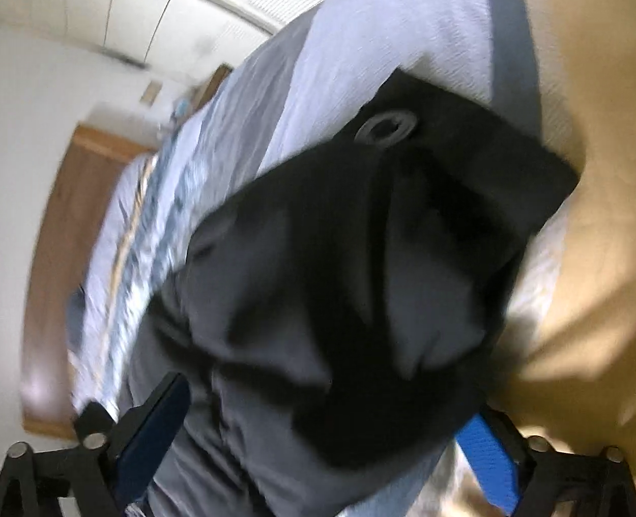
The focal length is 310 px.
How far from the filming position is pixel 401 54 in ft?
0.481

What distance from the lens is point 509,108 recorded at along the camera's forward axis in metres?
0.093

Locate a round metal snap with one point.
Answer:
(385,128)

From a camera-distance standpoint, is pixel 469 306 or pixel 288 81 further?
pixel 288 81

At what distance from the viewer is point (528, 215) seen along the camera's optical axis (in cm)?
7.4

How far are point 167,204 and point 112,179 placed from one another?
4.117 ft

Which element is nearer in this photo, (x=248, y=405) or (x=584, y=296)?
(x=584, y=296)

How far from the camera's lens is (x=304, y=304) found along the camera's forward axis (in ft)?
0.279

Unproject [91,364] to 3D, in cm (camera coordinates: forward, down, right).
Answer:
(106.3, 44.0, -100.4)

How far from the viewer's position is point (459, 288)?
0.071 metres

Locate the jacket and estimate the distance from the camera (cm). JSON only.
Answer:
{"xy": [359, 272], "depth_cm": 8.4}

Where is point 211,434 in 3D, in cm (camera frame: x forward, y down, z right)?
(10.3, 6.7, -4.1)

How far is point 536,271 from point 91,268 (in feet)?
4.863

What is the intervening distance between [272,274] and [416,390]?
0.173ft

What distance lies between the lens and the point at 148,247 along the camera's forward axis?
1.698 feet

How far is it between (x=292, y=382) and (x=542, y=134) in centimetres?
11.6

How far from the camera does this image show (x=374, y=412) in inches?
2.91

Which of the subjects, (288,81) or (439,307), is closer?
(439,307)

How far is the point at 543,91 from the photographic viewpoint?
0.273 ft
